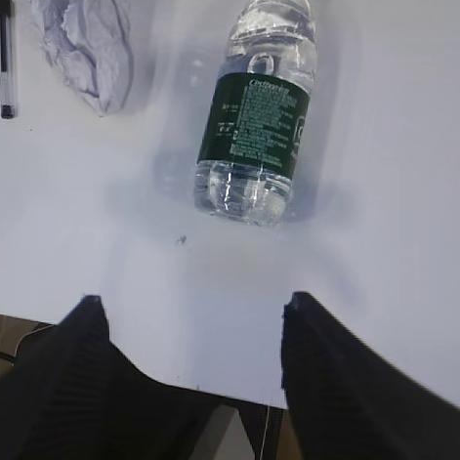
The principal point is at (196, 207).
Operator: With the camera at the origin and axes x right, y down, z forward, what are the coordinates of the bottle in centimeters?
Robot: (3.0, -3.5, 27.4)
